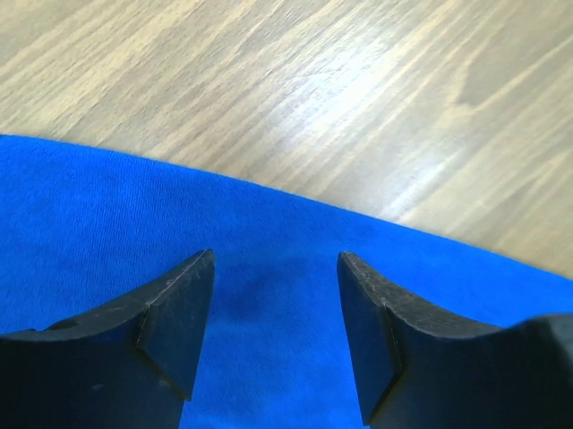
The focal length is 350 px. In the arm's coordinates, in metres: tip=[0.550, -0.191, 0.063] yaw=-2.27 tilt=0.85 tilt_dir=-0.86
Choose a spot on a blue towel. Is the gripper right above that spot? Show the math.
Blue towel: pixel (96, 221)
Where the gripper would land: (265, 245)
Gap right in the picture ~ -0.082 m
Gap up in the picture ~ 0.015 m
Picture right, in the arm's axes = (cos(yaw), sin(yaw)) = (cos(-2.27), sin(-2.27)) = (-0.644, -0.765)
Picture up, in the arm's axes = (-sin(yaw), cos(yaw)) = (0.765, -0.644)
Move = gap right * picture right + gap up * picture up = -0.082 * (-0.644, -0.765) + 0.015 * (0.765, -0.644) = (0.064, 0.053) m
Target = tip + move = (0.550, -0.191) + (0.064, 0.053) = (0.614, -0.138) m
Length of the move = sqrt(0.064**2 + 0.053**2) = 0.083 m
Lined up (within 0.02 m)? 0.083 >= 0.02, so no
